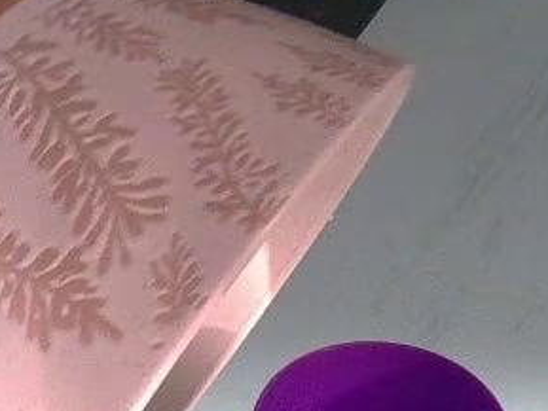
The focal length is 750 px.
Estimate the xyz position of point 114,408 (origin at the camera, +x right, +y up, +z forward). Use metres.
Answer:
(-0.024, -0.031, 0.113)

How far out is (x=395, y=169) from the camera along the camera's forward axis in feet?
2.657

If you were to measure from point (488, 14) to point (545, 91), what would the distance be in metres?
0.107

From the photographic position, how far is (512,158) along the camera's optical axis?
80.1 cm

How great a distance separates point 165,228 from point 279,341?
0.702 metres

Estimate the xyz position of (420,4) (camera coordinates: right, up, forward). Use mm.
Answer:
(163, 224, 827)

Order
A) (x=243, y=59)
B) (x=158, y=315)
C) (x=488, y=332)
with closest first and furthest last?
(x=158, y=315) < (x=243, y=59) < (x=488, y=332)

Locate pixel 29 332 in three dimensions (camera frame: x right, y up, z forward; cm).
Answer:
(-3.8, -2.0, 12.0)

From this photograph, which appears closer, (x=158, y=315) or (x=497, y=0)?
(x=158, y=315)

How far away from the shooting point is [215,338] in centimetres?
23.2

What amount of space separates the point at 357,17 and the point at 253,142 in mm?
375

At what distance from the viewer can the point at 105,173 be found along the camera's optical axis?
12.1cm

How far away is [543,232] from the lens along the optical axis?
790 millimetres

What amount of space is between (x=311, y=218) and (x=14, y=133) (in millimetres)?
120

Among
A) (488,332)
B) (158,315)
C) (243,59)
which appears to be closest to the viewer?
(158,315)

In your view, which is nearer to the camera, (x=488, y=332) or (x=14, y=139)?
(x=14, y=139)

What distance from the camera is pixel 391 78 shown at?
13.9 centimetres

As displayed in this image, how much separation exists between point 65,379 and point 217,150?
4.3 centimetres

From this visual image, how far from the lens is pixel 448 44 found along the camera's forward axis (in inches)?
32.26

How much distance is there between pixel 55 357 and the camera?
118 mm

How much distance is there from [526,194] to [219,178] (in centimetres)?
73.5

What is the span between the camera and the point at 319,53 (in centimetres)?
13.9
